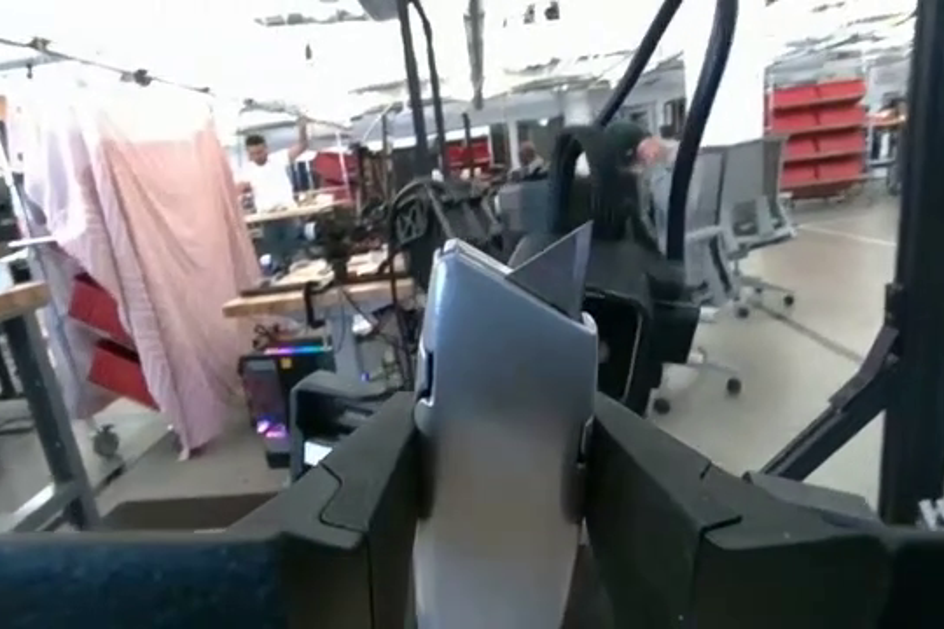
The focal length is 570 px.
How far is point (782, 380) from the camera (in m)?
2.70
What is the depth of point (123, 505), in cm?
233.0
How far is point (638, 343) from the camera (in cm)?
19.3
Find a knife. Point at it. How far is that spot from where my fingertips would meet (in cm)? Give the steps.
Where the fingertips would meet: pixel (502, 418), depth ≈ 11.0 cm
Knife: pixel (502, 428), depth ≈ 9.1 cm
Forward = object depth - fingertip depth = 9.1 - 11.0 = -1.9 cm
Right of the fingertips ≈ -0.2 cm
Down from the fingertips ≈ -0.1 cm
Distance = √(forward² + right² + down²) = √((-1.9)² + (-0.2)² + (-0.1)²) = 1.9 cm
